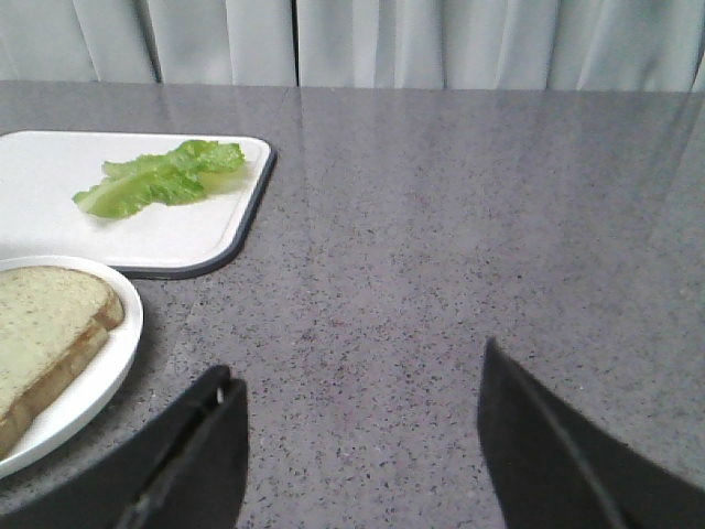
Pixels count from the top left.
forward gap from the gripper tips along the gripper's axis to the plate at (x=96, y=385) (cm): 17.0
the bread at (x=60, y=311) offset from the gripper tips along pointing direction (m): 0.213
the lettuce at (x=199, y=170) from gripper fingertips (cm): 42.1
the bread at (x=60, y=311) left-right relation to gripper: left
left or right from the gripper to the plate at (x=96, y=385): left
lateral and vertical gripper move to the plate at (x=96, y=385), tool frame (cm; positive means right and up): (-15.1, -11.3)
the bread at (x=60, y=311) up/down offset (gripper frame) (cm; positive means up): -8.6
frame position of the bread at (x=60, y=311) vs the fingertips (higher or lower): higher
